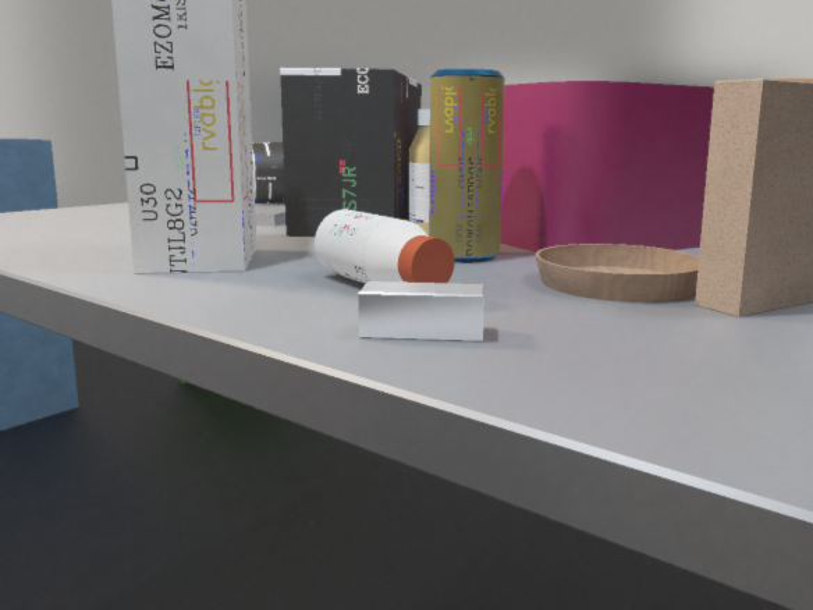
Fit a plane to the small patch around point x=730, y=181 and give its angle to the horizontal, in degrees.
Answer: ~90°.
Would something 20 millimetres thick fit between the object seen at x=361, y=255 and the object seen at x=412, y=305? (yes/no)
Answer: Yes.
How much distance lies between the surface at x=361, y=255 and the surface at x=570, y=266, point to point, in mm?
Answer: ~155 millimetres.
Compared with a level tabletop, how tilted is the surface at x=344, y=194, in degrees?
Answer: ~90°.
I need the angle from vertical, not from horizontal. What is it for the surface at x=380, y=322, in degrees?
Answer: ~0°.
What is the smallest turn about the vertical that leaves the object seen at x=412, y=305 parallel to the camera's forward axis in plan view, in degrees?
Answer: ~83°.
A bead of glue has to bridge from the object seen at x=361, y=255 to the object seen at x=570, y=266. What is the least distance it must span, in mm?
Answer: ~61 millimetres.
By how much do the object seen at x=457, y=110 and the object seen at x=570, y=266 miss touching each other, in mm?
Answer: ~48 millimetres.
